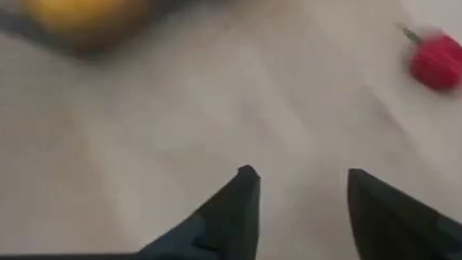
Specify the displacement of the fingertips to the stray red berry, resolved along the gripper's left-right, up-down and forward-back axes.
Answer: Seen from the gripper's frame, the fingertips reach the stray red berry by moving 83 mm to the right, 22 mm up and 98 mm forward.
